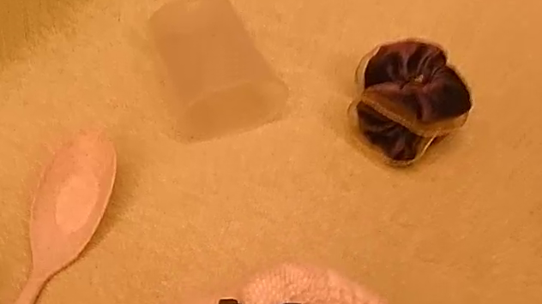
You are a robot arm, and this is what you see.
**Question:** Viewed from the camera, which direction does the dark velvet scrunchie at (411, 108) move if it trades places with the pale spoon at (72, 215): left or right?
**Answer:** left

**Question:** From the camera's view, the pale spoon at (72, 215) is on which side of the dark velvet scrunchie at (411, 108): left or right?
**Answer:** left

